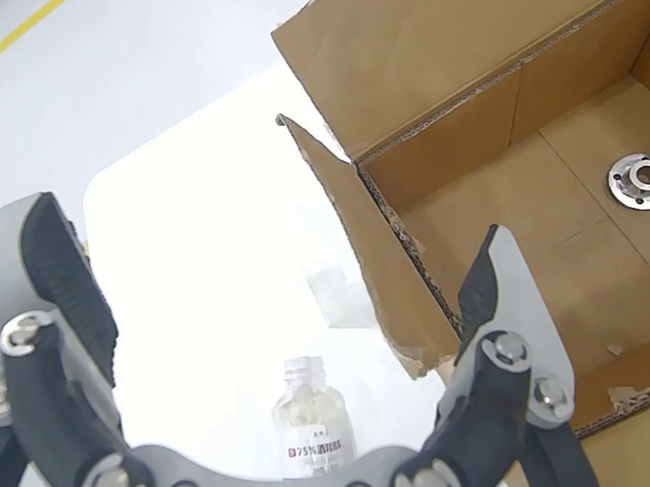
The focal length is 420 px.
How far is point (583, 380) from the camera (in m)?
0.344
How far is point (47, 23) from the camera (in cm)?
208.7
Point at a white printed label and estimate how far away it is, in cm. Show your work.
Location: (311, 449)
Edge pixels: (282, 453), (347, 448)
Apparent span = sqrt((347 - 282)^2 + (453 - 448)^2) = 65 px
True span: about 6.8 cm
Distance = focal length * true span / apparent span = 420 * 6.8 / 65 = 43.9 cm
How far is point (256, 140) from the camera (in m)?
0.583
